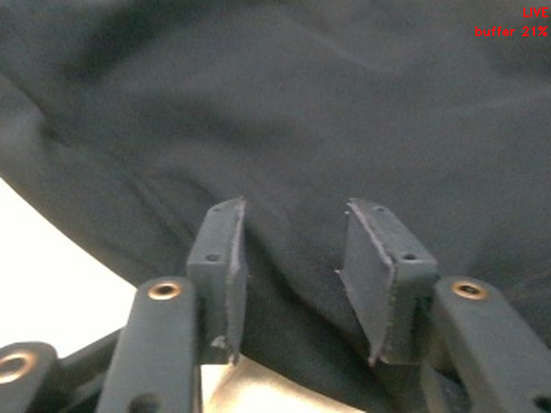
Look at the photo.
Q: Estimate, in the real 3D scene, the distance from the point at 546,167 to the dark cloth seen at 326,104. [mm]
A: 109 mm
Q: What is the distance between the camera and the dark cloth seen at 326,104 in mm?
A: 186 mm
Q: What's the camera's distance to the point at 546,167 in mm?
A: 182 mm
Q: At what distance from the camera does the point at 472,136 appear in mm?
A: 187 mm
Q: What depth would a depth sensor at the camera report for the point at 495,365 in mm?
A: 53 mm
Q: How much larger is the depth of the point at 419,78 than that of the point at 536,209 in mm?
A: 34 mm
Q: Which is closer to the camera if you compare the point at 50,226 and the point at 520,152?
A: The point at 50,226
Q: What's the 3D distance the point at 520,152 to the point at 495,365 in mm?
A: 167 mm
